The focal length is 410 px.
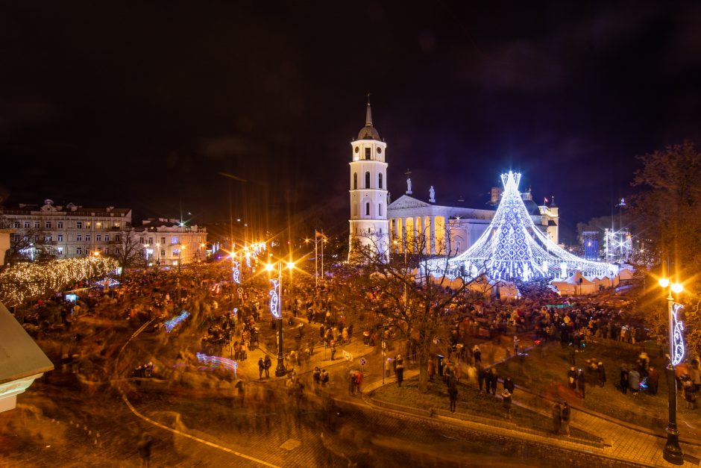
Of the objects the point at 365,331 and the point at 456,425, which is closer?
the point at 456,425

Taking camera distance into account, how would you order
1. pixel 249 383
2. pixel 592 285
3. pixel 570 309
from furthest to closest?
pixel 592 285, pixel 570 309, pixel 249 383

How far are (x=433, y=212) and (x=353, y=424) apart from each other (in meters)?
64.3

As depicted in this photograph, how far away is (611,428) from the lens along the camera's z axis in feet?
34.6

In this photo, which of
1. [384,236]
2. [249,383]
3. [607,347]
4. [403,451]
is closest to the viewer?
[403,451]

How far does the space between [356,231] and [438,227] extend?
20.0m

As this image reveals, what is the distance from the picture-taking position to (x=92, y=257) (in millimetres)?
45344

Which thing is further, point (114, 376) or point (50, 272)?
point (50, 272)

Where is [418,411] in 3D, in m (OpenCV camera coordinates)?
(1.95, 5.08, 11.70)

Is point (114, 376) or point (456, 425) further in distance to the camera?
point (114, 376)

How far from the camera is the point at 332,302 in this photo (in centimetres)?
2552

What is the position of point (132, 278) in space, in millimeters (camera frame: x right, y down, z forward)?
(-22199, 4478, 41594)

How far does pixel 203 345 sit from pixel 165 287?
17.1 m

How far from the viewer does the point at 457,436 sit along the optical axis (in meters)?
10.2

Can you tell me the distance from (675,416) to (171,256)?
7728 cm

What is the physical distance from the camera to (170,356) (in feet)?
56.9

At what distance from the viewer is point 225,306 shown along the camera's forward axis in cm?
2688

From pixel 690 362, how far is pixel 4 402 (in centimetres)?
1857

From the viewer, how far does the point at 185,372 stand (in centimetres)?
1527

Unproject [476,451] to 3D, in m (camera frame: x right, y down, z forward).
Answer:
(2.89, 4.98, 9.35)

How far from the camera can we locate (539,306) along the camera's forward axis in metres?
23.7

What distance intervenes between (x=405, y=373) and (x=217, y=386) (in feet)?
22.3

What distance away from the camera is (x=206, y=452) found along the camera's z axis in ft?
30.7
